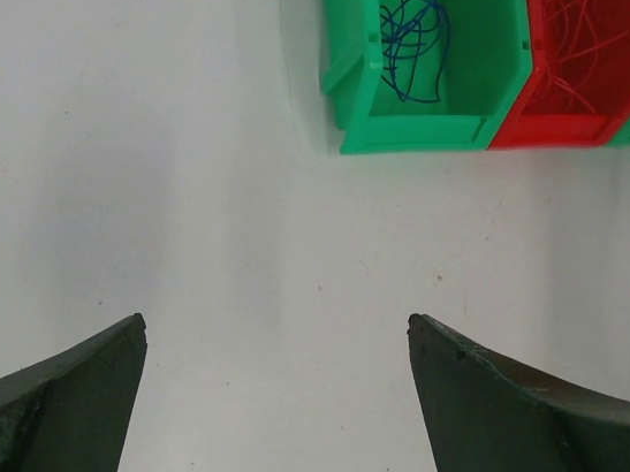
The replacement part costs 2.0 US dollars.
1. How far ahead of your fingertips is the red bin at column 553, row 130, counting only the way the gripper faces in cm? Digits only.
22.5
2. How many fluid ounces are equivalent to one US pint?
16 US fluid ounces
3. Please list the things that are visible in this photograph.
Green bin, red bin, blue and red strands, gripper fingers, pale surface
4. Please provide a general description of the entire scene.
A pale, lightly speckled surface fills most of the view, with two dark gripper fingers reaching in from the lower corners. Near the top right, a green bin holding tangled blue strands stands beside a red bin holding red strands. A small portion of something green is also visible at the right edge.
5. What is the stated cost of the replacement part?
2.0 US dollars
